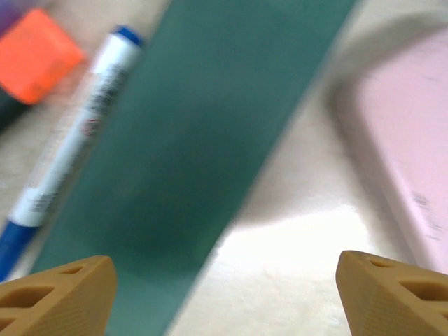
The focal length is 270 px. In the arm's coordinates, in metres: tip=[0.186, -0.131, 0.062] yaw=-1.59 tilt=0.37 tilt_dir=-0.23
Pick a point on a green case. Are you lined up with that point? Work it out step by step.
Green case: at (202, 139)
Where the gripper would land: (218, 236)
Error right in the image: about -0.007 m
Error up in the image: about 0.043 m
Image right, in the arm's axes = (cos(yaw), sin(yaw)) = (cos(-1.59), sin(-1.59)) = (-0.019, -1.000)
Image up, in the arm's axes = (-sin(yaw), cos(yaw)) = (1.000, -0.019)
Move = error right * image right + error up * image up = -0.007 * (-0.019, -1.000) + 0.043 * (1.000, -0.019) = (0.043, 0.006) m
New position = tip + move = (0.186, -0.131) + (0.043, 0.006) = (0.229, -0.125) m
Distance to move = sqrt(0.043^2 + 0.006^2) = 0.043 m
Lined up (within 0.02 m)? 0.043 >= 0.02, so no
